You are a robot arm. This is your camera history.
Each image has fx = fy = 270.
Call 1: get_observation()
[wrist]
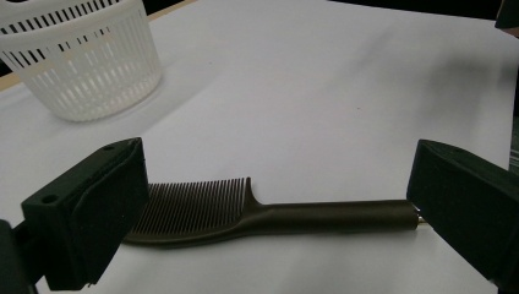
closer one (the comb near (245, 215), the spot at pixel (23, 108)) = the comb near (245, 215)
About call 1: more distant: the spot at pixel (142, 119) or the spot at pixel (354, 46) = the spot at pixel (354, 46)
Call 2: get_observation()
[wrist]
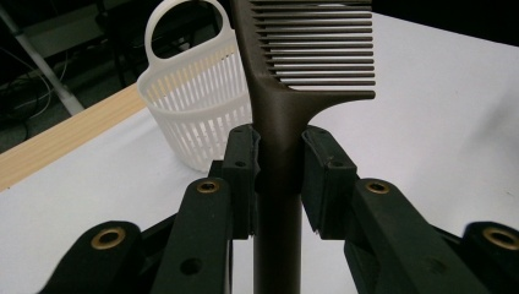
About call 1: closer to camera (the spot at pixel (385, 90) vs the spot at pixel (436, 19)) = the spot at pixel (385, 90)
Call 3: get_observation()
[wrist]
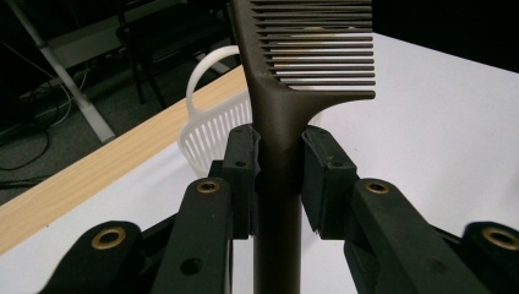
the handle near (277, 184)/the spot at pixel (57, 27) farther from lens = the spot at pixel (57, 27)
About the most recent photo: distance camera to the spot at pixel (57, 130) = 1418 millimetres
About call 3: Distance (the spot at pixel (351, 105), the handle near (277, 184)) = 324 millimetres
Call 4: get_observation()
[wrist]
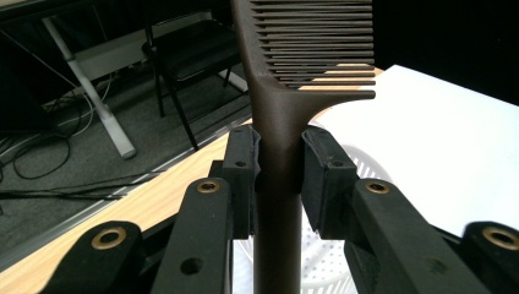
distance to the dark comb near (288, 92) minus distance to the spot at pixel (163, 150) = -1238 millimetres
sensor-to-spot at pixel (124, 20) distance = 1509 millimetres
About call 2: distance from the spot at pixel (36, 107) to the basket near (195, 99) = 1645 millimetres
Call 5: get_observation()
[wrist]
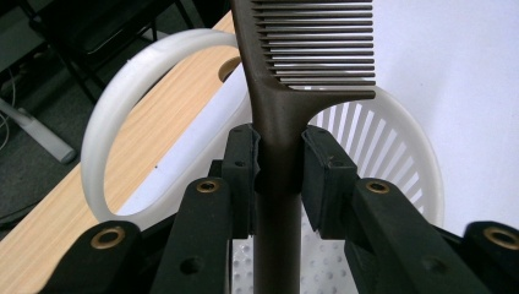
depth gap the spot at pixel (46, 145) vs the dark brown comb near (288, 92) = 1047 millimetres
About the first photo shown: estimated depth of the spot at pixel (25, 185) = 215 millimetres
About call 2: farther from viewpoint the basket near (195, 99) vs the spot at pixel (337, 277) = the basket near (195, 99)
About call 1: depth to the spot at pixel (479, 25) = 379 millimetres
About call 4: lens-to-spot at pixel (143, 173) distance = 1237 millimetres
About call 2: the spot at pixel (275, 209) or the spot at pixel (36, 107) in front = the spot at pixel (275, 209)
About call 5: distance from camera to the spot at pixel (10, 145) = 1232 millimetres
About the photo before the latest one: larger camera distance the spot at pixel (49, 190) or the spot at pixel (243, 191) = the spot at pixel (49, 190)
